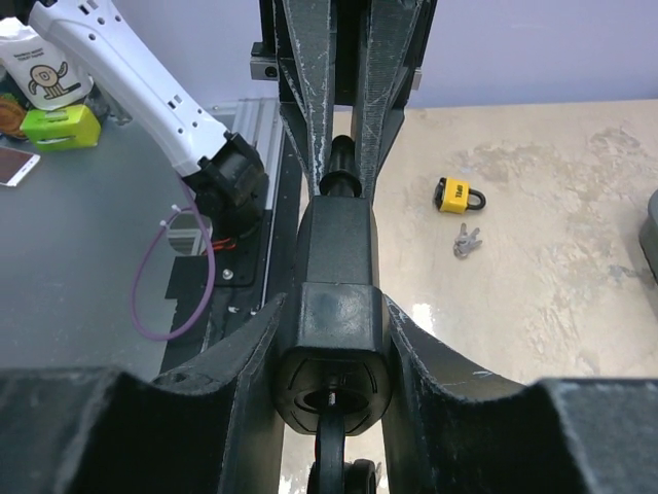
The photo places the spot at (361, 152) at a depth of 13.5 cm.
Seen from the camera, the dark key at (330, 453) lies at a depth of 8.1 cm.
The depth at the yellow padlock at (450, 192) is 56.6 cm.
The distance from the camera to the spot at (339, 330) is 8.5 cm.
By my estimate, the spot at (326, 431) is 8.2 cm from the camera.
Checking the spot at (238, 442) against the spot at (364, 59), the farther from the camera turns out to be the spot at (364, 59).
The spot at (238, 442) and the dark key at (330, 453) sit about 2.1 cm from each other.
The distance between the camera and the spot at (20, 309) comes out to 53.4 cm.
